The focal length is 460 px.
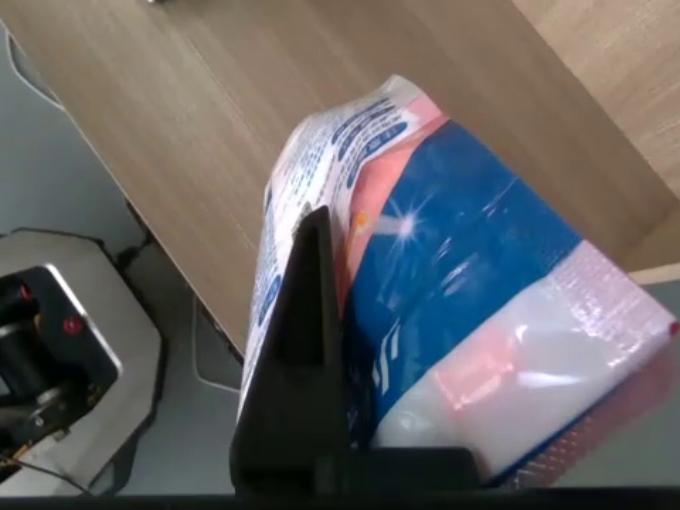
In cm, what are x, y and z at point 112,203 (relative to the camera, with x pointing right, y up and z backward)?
(-55.2, 12.6, -107.7)

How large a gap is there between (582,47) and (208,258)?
0.410 metres

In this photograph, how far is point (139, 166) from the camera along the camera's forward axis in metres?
0.391

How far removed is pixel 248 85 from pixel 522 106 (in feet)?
0.938

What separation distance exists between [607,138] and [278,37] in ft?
1.165

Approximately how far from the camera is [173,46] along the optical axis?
422 mm

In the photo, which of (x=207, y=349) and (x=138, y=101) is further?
(x=207, y=349)

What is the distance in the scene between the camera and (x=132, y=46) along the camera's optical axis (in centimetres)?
41.3

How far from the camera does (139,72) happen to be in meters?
0.408

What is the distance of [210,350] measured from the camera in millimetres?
1014

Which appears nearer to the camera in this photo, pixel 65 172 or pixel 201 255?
pixel 201 255

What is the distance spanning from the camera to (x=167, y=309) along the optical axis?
1.094 m

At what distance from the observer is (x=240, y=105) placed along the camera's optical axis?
42.5 cm

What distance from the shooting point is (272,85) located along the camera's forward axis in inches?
17.19

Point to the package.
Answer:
(479, 269)

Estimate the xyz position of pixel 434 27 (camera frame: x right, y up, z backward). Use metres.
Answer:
(0.100, 0.244, -0.496)

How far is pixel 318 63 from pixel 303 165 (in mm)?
350
